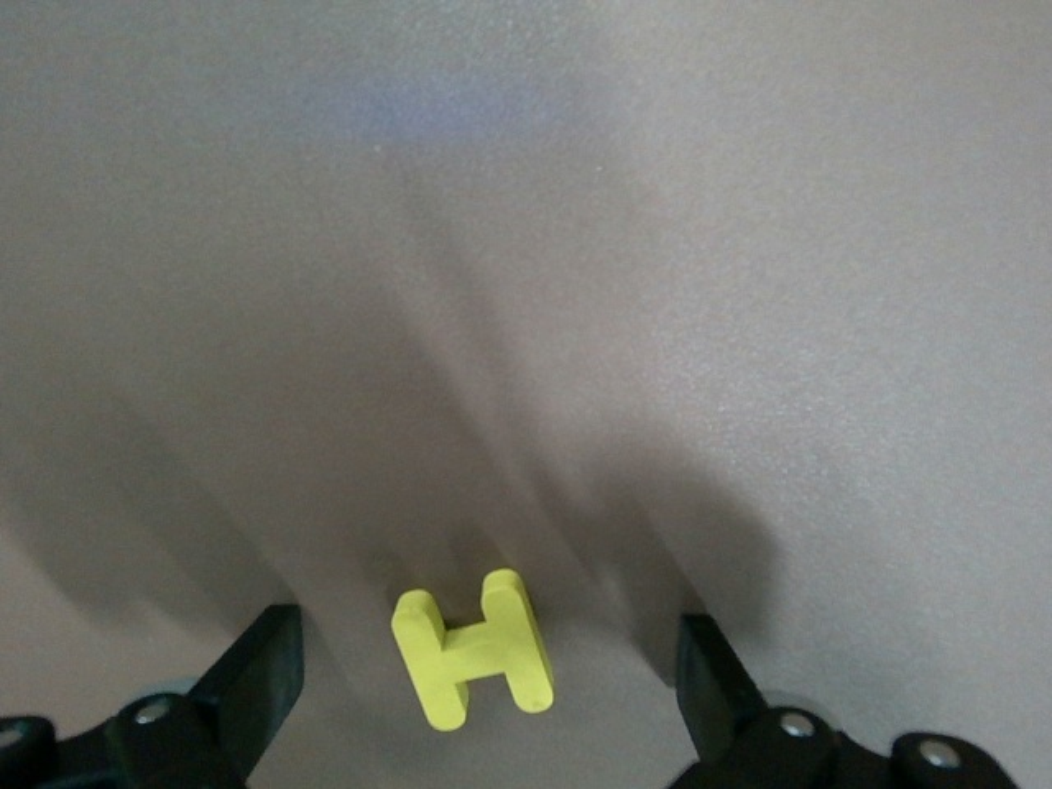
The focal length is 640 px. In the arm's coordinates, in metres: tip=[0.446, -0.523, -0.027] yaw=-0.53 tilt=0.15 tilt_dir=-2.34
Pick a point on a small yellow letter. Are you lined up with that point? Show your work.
Small yellow letter: at (444, 658)
Going straight down, the gripper lands at: (491, 642)
Error right in the picture ≈ -0.008 m
Error up in the picture ≈ 0.013 m (measured in the arm's xy plane; from this camera angle, the point appears below the landing spot)
Picture right, in the arm's axes = (cos(yaw), sin(yaw)) = (cos(-0.53), sin(-0.53)) = (0.863, -0.506)
Picture up, in the arm's axes = (-sin(yaw), cos(yaw)) = (0.506, 0.863)
Move = error right · picture right + error up · picture up = -0.008 · (0.863, -0.506) + 0.013 · (0.506, 0.863) = (0.000, 0.015) m
New position = tip + move = (0.446, -0.523) + (0.000, 0.015) = (0.446, -0.508) m
Length of the move = √(0.000² + 0.015²) = 0.015 m
Lined up (within 0.02 m)? 0.015 < 0.02, so yes
